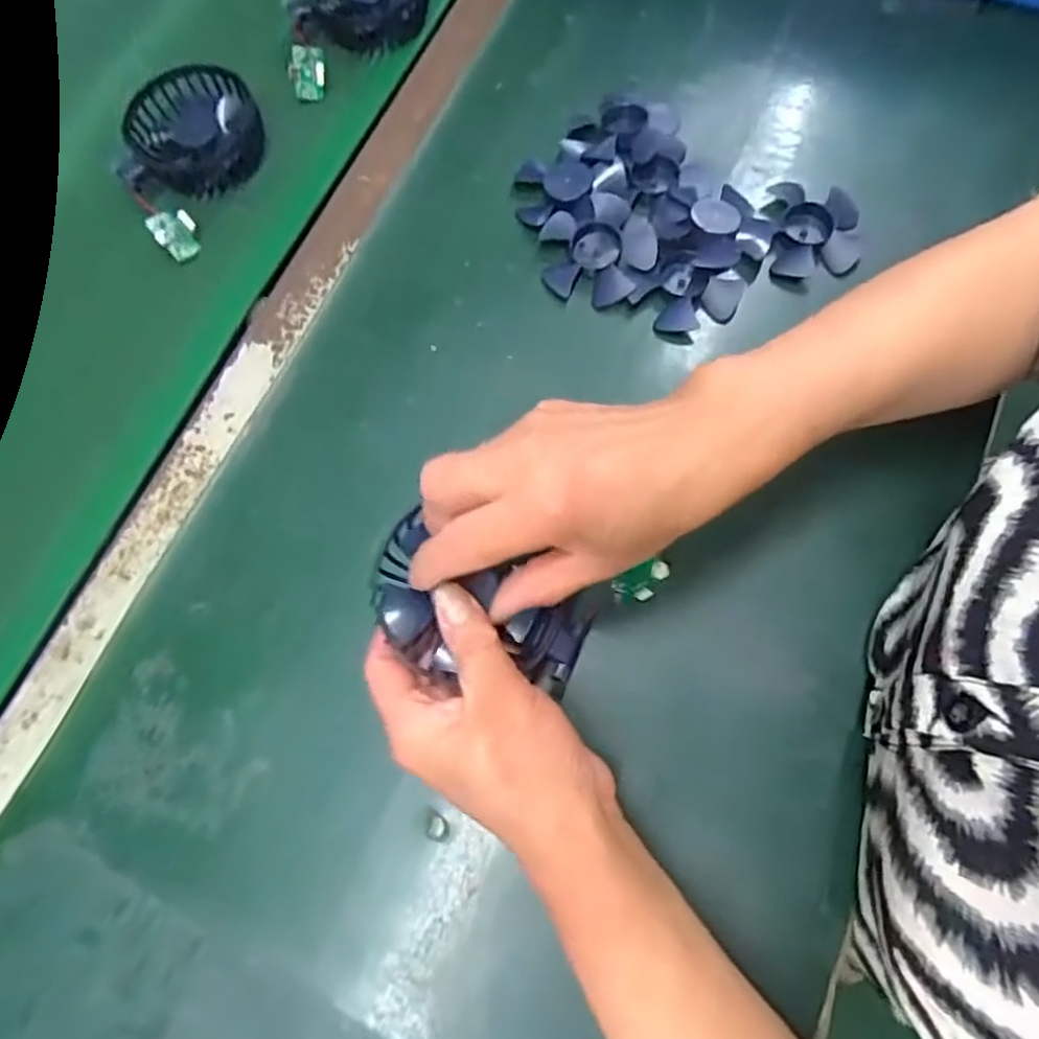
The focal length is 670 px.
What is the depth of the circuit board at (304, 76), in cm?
48.0
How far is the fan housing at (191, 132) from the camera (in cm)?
47.1
